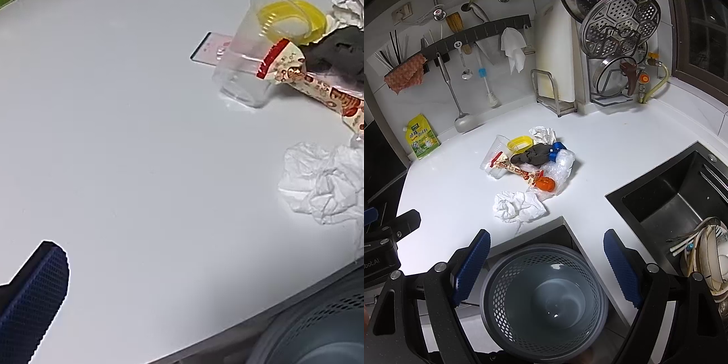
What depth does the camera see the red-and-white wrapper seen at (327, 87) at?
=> 33.2 cm
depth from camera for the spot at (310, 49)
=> 37.9 cm
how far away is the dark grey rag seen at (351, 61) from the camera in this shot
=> 33.4 cm
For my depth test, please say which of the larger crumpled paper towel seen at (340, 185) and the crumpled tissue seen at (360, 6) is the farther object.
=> the crumpled tissue
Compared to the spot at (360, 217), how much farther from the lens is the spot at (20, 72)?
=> 16.6 cm
